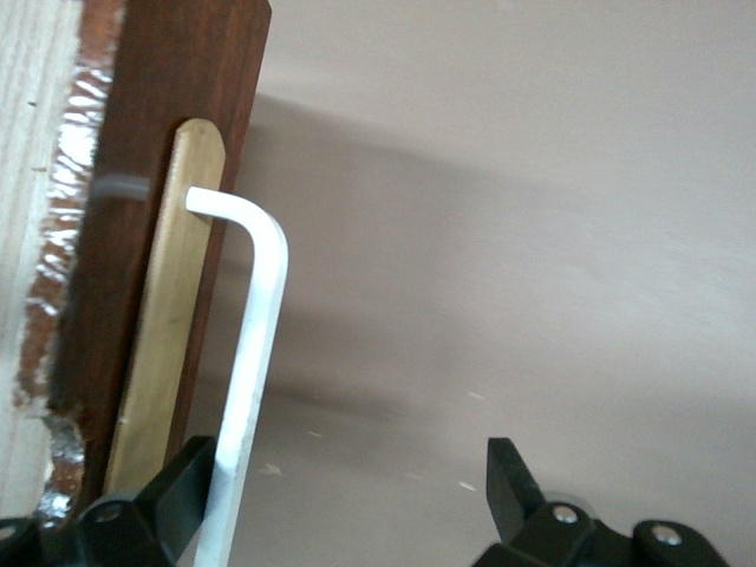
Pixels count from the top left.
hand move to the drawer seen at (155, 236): Left by 2.2in; up by 3.1in; back by 0.9in
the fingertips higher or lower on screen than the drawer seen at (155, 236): Lower
